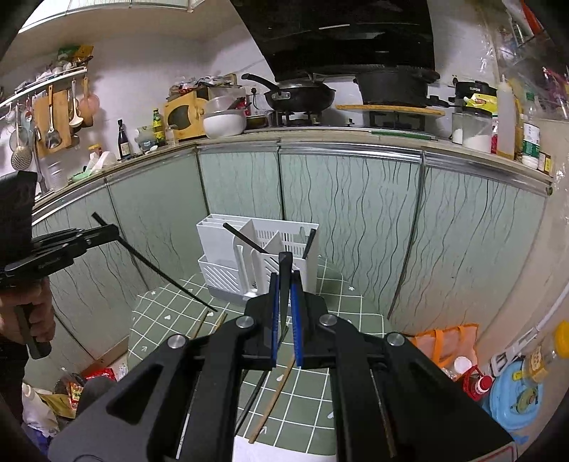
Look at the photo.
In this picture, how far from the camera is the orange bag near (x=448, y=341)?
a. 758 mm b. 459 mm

b. 459 mm

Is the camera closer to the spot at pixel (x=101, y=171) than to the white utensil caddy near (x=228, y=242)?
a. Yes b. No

b. No

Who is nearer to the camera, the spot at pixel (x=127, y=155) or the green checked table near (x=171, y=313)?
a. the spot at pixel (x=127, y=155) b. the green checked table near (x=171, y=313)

b. the green checked table near (x=171, y=313)

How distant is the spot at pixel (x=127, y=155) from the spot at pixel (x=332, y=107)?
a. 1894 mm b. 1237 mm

b. 1237 mm

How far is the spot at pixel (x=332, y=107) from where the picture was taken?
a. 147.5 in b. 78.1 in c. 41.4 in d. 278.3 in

c. 41.4 in

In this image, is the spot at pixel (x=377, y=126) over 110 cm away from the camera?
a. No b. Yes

a. No

